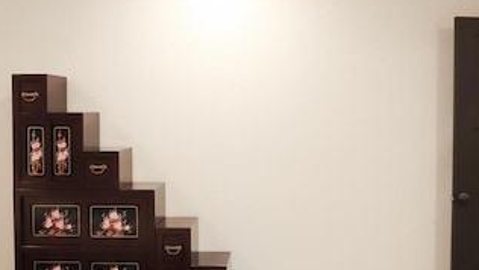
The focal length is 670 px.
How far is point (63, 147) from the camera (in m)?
3.96
